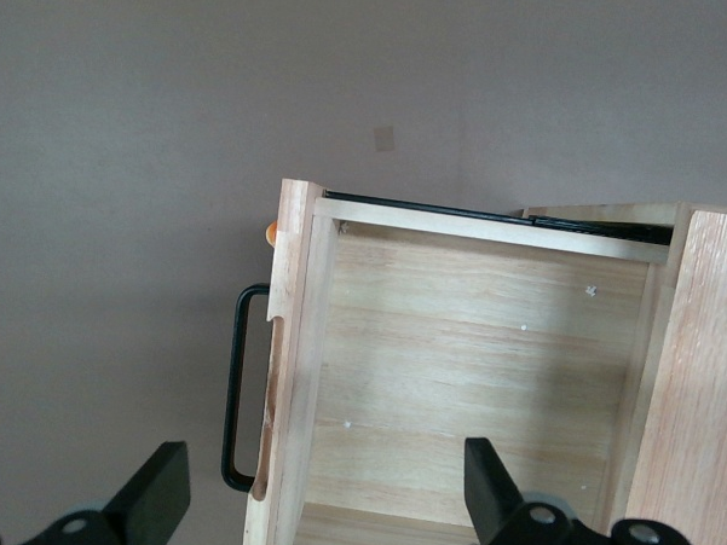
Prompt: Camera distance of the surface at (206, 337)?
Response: 62.5 cm.

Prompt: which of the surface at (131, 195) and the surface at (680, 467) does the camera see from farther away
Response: The surface at (131, 195).

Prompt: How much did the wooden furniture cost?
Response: The photo can't show what the wooden furniture cost, so I can't tell.

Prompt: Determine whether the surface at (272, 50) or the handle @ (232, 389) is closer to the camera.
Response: The handle @ (232, 389).

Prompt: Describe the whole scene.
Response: A light wooden drawer is pulled open from a wooden cabinet, seen from above against a plain grey surface. It has a black handle on its front and only a few tiny pale specks inside. Dark gripper fingers reach in from the bottom of the view.

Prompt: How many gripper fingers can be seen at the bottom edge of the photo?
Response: Two gripper fingers can be seen.

